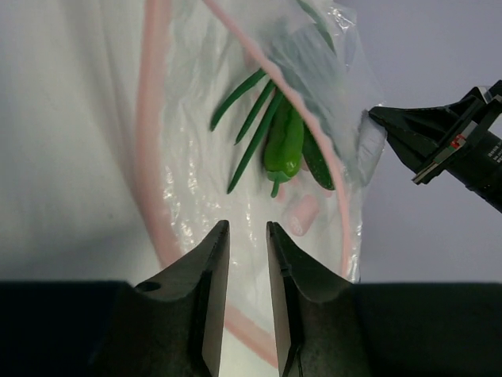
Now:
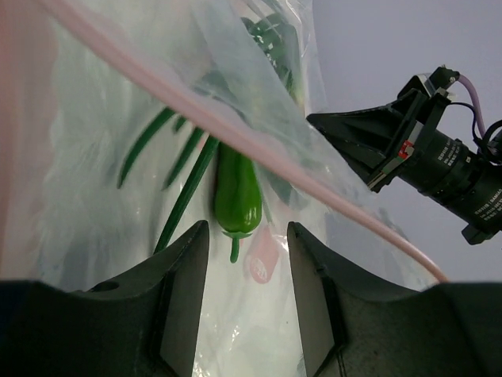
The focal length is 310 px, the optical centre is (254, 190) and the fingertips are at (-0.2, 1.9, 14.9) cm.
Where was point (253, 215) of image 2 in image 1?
[295, 167]
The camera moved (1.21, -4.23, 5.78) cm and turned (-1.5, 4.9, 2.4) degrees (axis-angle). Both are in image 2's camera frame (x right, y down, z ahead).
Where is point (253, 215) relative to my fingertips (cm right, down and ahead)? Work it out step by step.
Match in image 1: (295, 167)
Lens distortion: small
With the camera's turn undone = (295, 167) rotated by (1.5, -4.9, -2.4) degrees = (267, 158)
Disparity in y = 158 - 215 = -57 px
Pixels from centre = 158 - 190 = -32 px
Depth = (focal length * move down - pixels from centre * move ahead) / disparity = (310 * (-4.23) - (-32) * 5.78) / (-57) = (-1311.3 - (-184.96)) / (-57) = -1126.34 / (-57) = 19.8 cm
Right of the camera = (x - centre x) * depth / focal length = (253 - 254) * 19.8 / 310 = -0.1 cm
Down from the camera = (y - centre y) * depth / focal length = (215 - 190) * 19.8 / 310 = 1.6 cm
From the fingertips = (right, down, depth) - fingertips = (-0.1, 1.6, 19.8) - (-0.2, 1.9, 14.9) = (0.1, -0.3, 4.9) cm
Would the fingertips close on that exact spot? no
